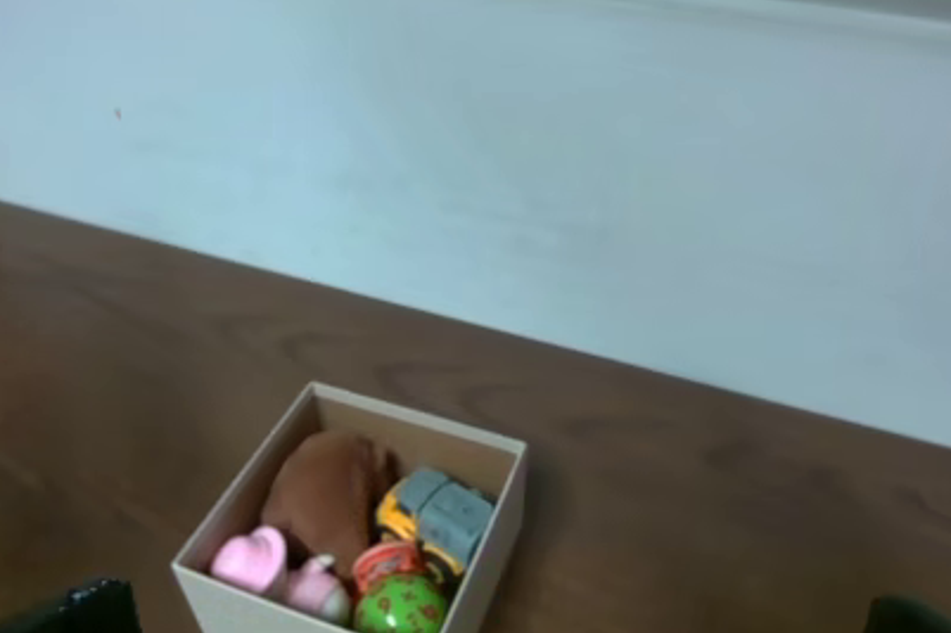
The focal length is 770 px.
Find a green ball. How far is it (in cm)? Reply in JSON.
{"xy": [401, 605], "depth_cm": 52.5}
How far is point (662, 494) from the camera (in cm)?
67.7
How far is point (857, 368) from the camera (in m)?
0.697
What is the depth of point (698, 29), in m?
0.551
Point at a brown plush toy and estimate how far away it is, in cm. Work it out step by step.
Location: (335, 482)
Edges: (299, 555), (362, 436)
Span in pixels = √((362 - 299)² + (555 - 436)²) = 135 px
Real span ≈ 10.4 cm
Depth = focal length × real span / span in pixels = 770 × 10.4 / 135 = 59.3 cm
